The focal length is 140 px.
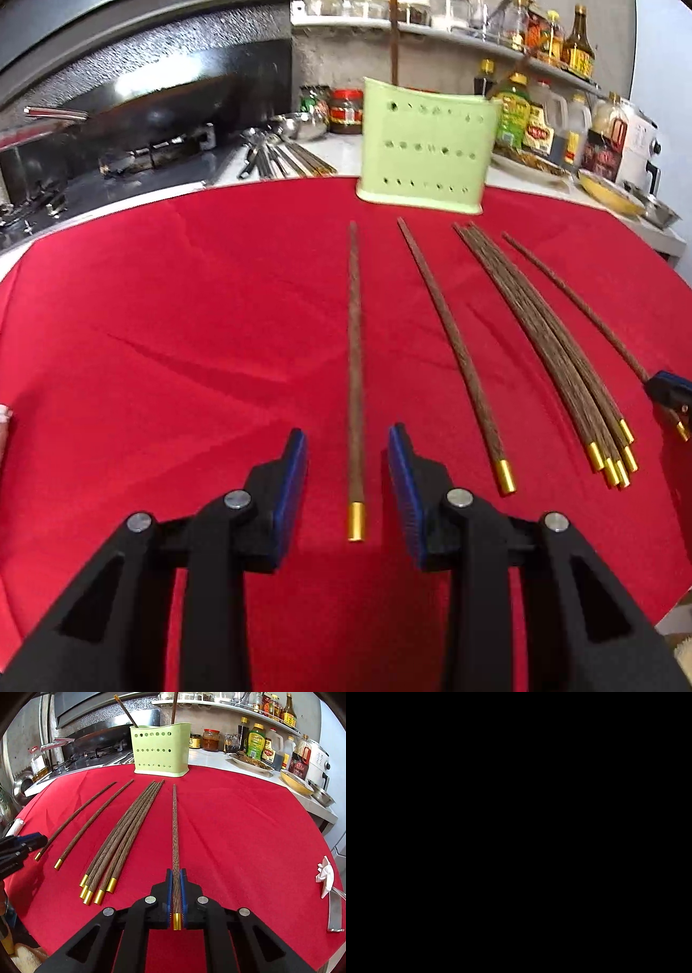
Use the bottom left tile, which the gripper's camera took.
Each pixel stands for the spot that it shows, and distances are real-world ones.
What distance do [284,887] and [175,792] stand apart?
23.5cm

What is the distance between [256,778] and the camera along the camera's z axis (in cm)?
34.3

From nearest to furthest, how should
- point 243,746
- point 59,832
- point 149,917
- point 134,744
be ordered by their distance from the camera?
point 149,917 → point 59,832 → point 134,744 → point 243,746

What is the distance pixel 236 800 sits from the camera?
23.8 centimetres

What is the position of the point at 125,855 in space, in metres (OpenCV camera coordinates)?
(-0.054, 0.025, 0.145)

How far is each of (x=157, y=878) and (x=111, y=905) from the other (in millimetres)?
55

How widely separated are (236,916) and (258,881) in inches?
3.55

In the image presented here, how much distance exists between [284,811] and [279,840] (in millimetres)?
118

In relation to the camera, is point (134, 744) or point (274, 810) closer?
point (274, 810)

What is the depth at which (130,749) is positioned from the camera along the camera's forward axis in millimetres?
630

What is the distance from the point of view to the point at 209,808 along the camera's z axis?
214mm

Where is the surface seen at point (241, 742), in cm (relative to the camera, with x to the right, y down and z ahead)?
(36.8, -50.3, 55.4)

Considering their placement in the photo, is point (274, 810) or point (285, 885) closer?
point (285, 885)

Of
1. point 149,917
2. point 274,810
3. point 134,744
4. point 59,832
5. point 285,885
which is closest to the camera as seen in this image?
point 149,917

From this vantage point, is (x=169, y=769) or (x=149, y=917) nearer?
(x=149, y=917)

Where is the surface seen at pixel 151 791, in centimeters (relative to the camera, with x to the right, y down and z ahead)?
(-4.2, -8.0, 24.9)

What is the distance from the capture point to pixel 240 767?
0.426 meters

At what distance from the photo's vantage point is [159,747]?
0.268m

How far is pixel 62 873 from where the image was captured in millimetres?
126

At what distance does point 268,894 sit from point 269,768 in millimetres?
545

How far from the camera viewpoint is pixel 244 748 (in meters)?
0.578

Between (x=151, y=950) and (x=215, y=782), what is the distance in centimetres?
32.5

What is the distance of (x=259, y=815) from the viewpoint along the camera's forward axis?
206 mm
